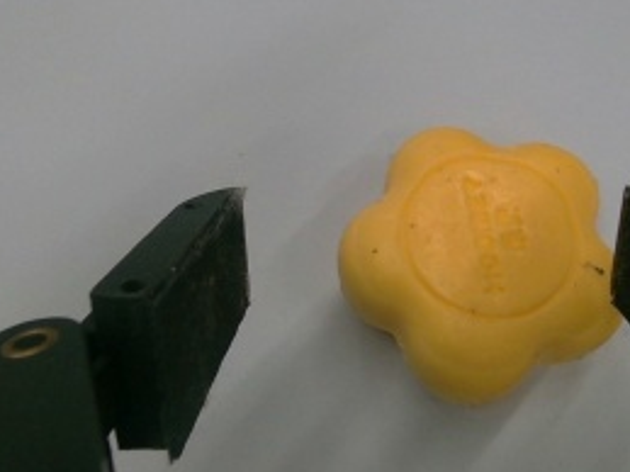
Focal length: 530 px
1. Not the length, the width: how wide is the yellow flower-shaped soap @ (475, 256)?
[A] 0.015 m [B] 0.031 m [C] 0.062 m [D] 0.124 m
[C]
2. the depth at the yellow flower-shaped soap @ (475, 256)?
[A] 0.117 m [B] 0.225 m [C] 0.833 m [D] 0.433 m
[A]
